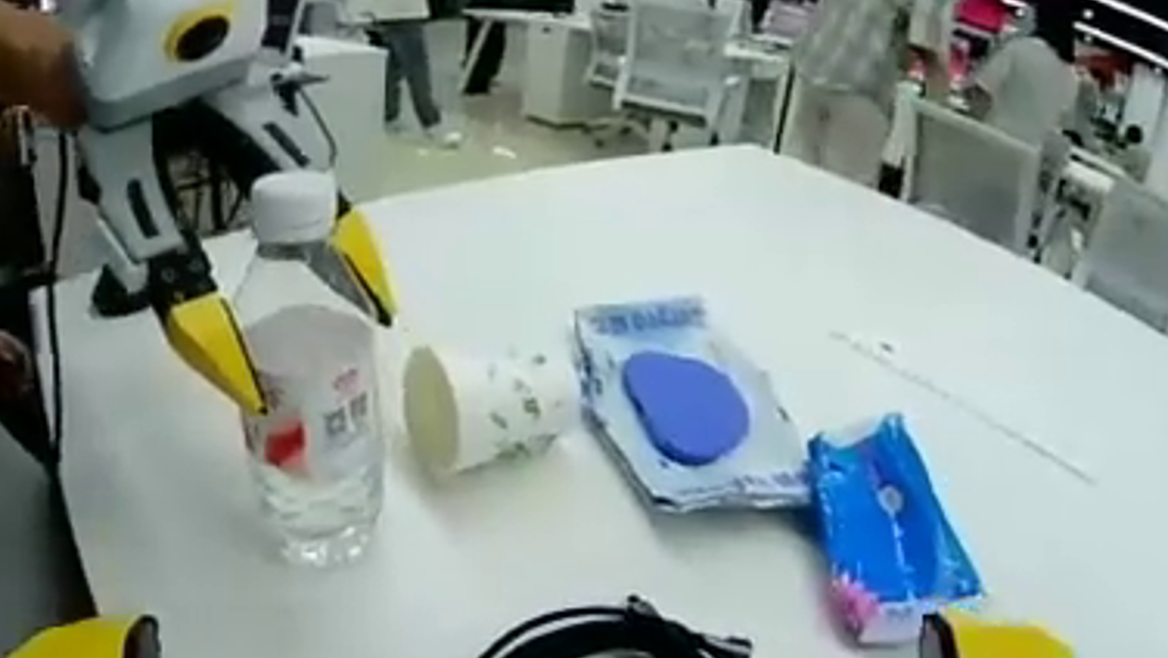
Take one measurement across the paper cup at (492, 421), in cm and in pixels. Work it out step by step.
Real size ≈ 5.5 cm
Opposite edges: (492, 358), (492, 460)
Apparent size = 460 - 358 = 102 px
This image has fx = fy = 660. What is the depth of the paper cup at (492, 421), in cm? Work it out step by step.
Distance = focal length * real size / apparent size = 660 * 5.5 / 102 = 35.6 cm
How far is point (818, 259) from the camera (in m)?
0.71
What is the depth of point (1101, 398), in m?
0.50
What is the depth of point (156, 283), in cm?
20.9
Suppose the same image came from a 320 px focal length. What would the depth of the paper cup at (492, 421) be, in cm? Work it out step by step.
Distance = focal length * real size / apparent size = 320 * 5.5 / 102 = 17.3 cm
